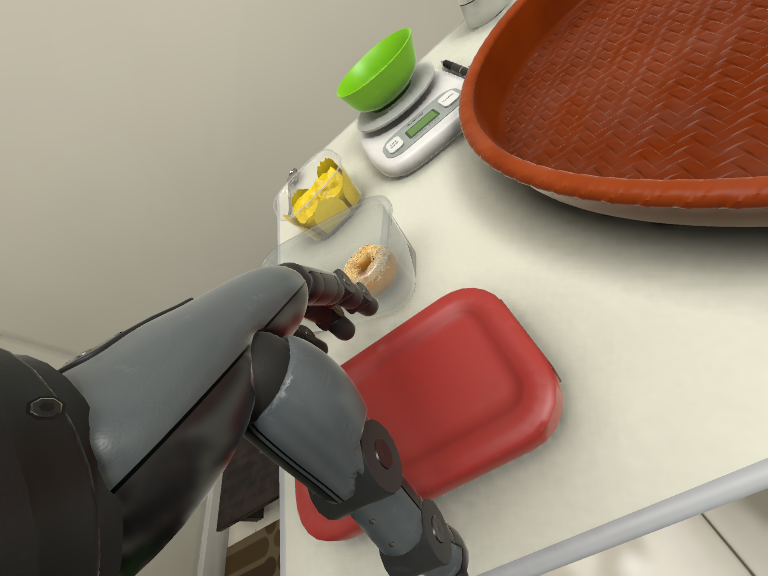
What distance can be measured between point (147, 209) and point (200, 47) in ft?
1.447

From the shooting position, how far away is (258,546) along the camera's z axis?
1071 mm

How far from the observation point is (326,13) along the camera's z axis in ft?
2.278

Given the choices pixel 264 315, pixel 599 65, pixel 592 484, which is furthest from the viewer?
pixel 599 65

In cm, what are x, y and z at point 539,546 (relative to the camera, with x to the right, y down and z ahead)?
(6.8, 11.4, 13.7)

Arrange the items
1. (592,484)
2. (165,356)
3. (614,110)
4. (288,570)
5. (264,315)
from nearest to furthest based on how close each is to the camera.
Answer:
(165,356) < (264,315) < (592,484) < (288,570) < (614,110)

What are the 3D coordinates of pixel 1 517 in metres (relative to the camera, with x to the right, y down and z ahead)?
(-0.040, 0.024, 0.033)

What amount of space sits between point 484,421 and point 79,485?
15.0 cm

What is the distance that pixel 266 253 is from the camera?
104.9 cm

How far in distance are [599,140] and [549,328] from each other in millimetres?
150

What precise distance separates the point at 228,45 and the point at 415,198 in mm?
682

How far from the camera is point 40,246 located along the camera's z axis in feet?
2.819

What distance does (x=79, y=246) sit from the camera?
0.885 m

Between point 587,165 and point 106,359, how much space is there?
274 mm

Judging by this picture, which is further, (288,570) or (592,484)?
(288,570)

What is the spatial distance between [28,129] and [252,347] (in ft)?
3.428

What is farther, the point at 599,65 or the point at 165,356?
the point at 599,65

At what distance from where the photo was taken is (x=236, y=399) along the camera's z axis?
67 mm

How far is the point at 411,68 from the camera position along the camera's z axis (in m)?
0.377

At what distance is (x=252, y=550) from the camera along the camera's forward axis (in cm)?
107.7

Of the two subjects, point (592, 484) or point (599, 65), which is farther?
point (599, 65)

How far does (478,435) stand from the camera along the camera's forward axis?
14.9cm

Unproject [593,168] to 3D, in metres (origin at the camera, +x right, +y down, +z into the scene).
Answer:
(0.146, -0.083, 0.217)
